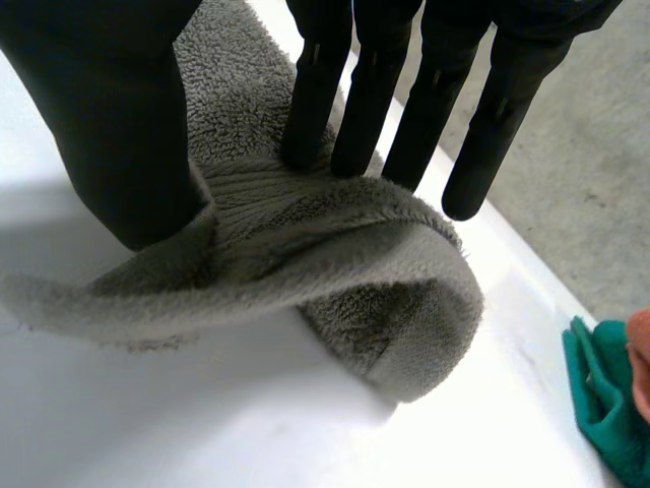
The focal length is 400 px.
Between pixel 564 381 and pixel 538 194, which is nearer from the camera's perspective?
pixel 564 381

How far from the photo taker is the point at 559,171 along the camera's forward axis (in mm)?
574

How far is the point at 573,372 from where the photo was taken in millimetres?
303

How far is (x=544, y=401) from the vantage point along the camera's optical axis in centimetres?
24.0

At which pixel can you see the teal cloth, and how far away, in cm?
[608, 408], 25.7 cm

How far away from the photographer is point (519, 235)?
2.019 feet

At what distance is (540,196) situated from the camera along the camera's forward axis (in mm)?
593

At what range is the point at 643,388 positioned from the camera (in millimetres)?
245

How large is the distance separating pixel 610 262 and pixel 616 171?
0.130 metres

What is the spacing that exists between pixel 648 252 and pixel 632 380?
0.372m

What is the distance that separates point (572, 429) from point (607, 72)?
493 millimetres

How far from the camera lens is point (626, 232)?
0.552m

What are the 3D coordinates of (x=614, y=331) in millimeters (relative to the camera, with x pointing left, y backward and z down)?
(-251, -338, 78)

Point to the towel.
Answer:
[335, 255]

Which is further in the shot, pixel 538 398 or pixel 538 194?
pixel 538 194

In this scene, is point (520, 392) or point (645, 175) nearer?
point (520, 392)

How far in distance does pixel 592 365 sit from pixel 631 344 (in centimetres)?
3.4

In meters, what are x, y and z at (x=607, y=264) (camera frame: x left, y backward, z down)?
(-0.413, -0.572, 0.035)

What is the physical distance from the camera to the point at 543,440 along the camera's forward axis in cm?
20.5
